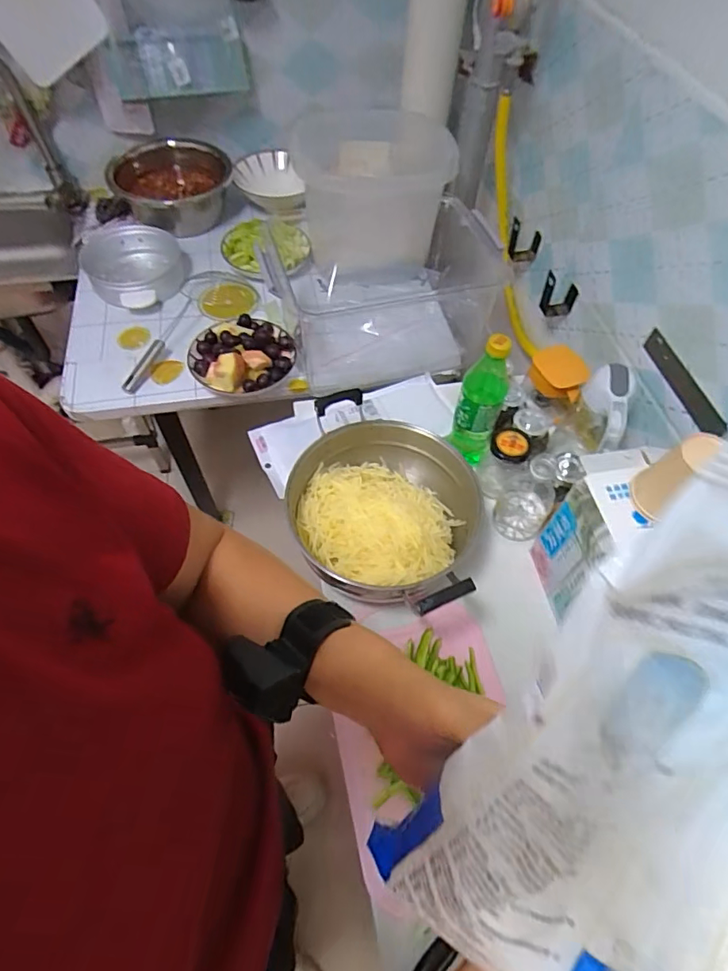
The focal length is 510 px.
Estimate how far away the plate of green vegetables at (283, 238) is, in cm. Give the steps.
Edge pixels: (220, 248), (310, 248)
Physical span ~ 18.6 cm
Apparent span = 310 - 220 = 90 px
Depth = focal length * physical span / apparent span = 510 * 18.6 / 90 = 105.4 cm
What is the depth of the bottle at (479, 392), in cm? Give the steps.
Edge pixels: (503, 334), (463, 457)
Physical span ~ 18.2 cm
Apparent span = sqrt((503 - 463)**2 + (457 - 334)**2) = 129 px
Depth = focal length * physical span / apparent span = 510 * 18.2 / 129 = 72.0 cm
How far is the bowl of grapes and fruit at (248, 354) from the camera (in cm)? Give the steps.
Edge pixels: (187, 355), (296, 355)
Physical span ~ 18.8 cm
Apparent span = 296 - 187 = 109 px
Depth = focal length * physical span / apparent span = 510 * 18.8 / 109 = 88.0 cm
